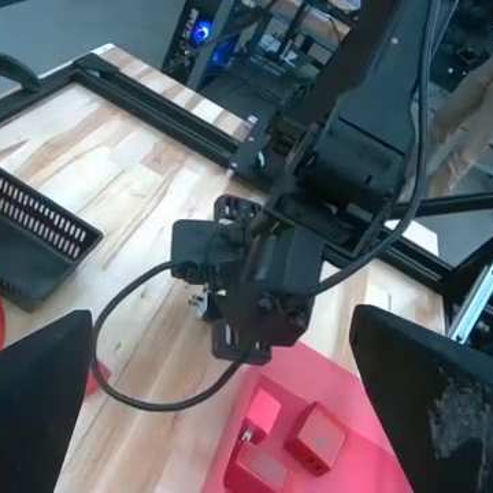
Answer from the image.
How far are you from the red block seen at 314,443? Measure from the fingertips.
387mm
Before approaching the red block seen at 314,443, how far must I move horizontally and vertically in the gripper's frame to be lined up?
right 114mm and down 272mm
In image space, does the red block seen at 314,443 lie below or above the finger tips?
below
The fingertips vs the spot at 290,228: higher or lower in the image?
lower
